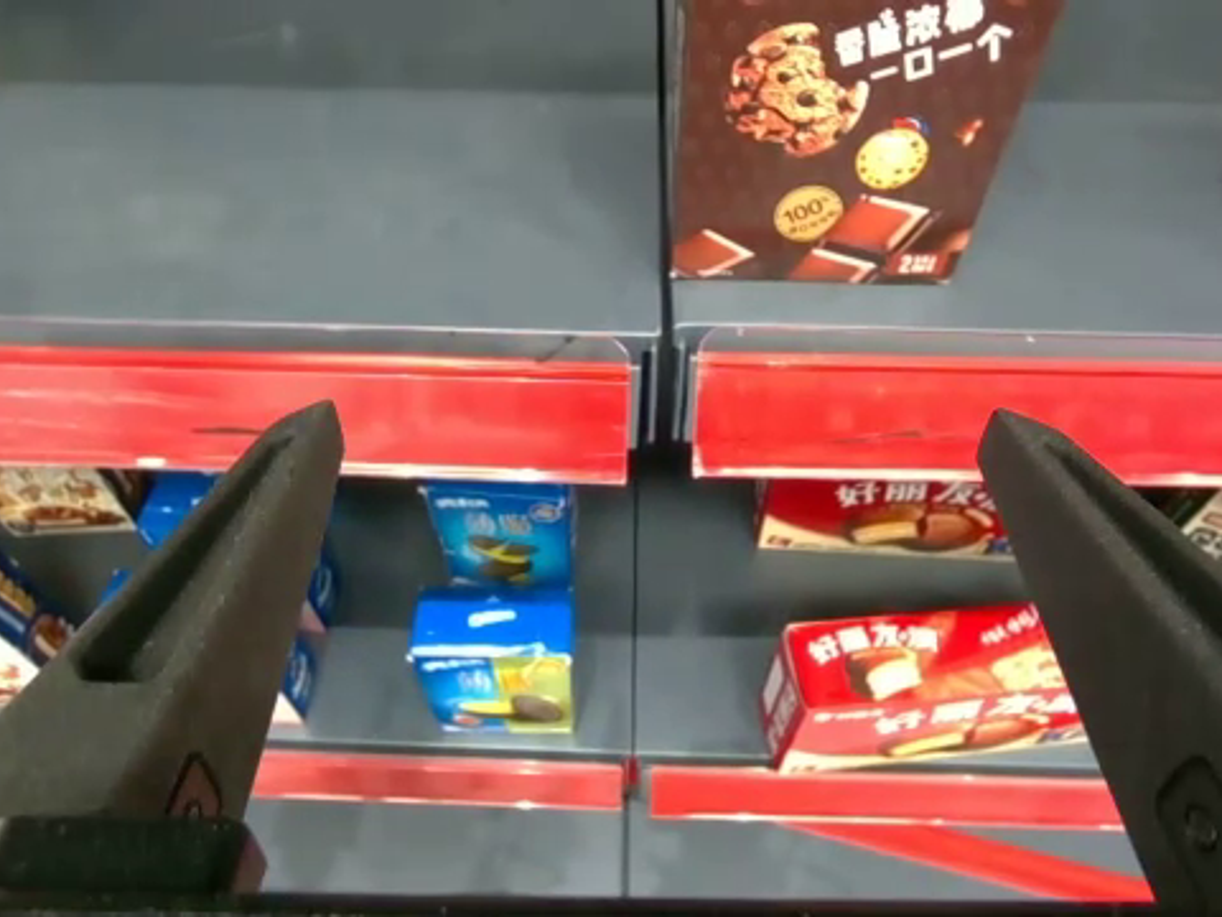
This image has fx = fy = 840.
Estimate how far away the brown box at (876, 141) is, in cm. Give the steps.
True span ≈ 9.1 cm
Edge pixels: (678, 141), (1004, 141)
Span in pixels = 1004 - 678 = 326 px
Depth = focal length * true span / span in pixels = 840 * 9.1 / 326 = 23.4 cm
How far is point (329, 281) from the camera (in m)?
0.276
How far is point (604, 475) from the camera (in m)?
0.277
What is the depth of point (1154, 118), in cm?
33.7
